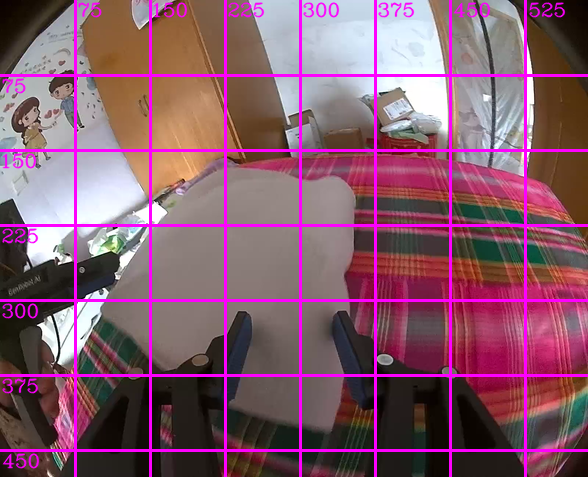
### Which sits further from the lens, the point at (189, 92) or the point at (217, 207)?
The point at (189, 92)

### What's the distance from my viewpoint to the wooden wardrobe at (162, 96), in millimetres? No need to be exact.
663 mm

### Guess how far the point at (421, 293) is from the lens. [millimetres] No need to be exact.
169 mm

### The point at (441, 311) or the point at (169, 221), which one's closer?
The point at (441, 311)

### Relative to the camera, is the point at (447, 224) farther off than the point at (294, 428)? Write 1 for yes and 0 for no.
1

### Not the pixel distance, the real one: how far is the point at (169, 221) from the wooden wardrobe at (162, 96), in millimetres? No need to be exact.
901 mm

